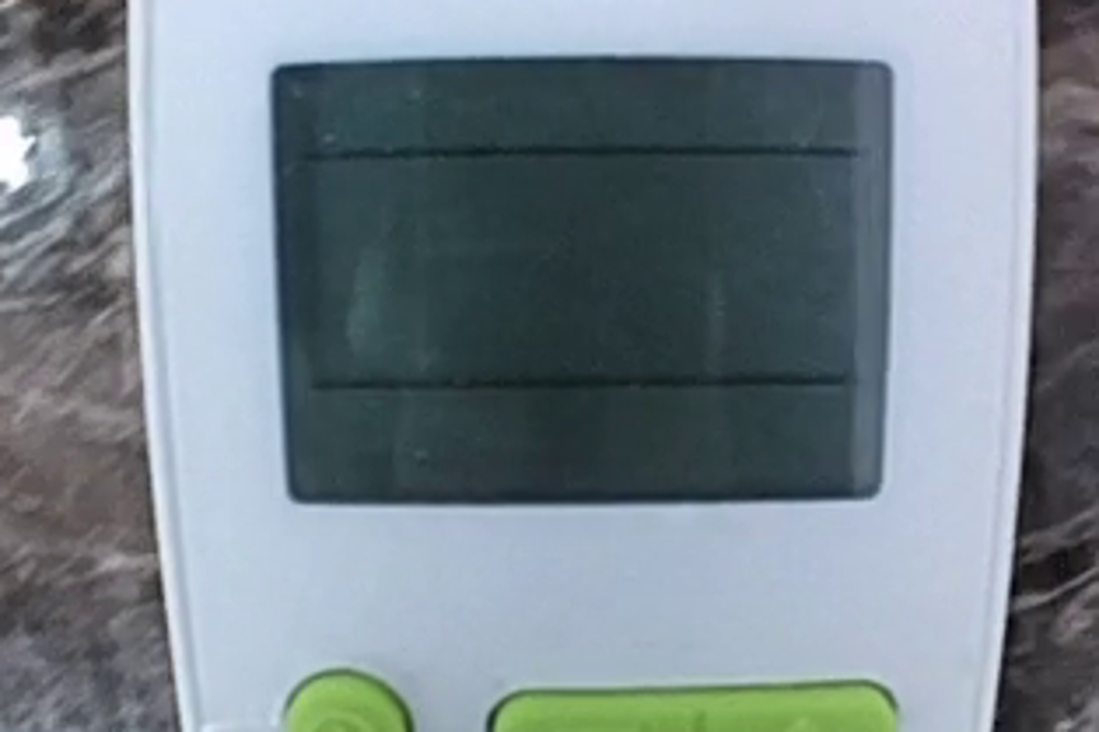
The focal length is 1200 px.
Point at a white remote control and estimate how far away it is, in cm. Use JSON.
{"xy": [589, 187], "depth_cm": 6.9}
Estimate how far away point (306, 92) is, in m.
0.067
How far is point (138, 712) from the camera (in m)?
0.098
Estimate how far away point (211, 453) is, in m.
0.072
